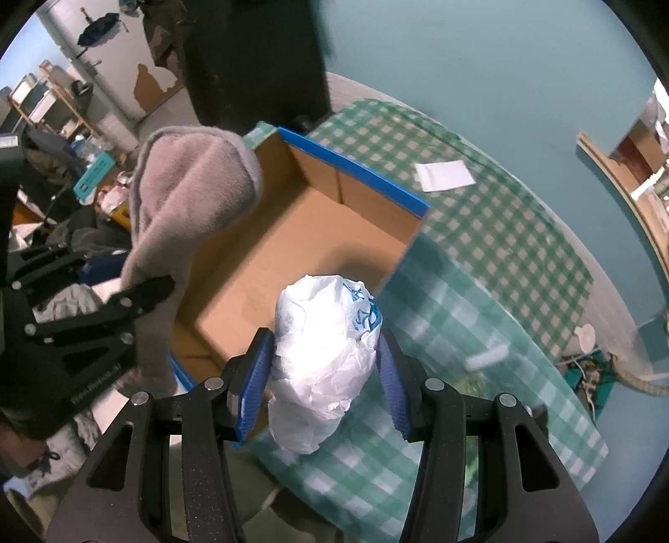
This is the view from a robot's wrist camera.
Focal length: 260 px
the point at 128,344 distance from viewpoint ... 9.1 centimetres.
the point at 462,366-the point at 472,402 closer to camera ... The point at 472,402.
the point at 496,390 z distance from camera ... 26.6 centimetres.
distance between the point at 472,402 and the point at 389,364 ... 3.6 centimetres.
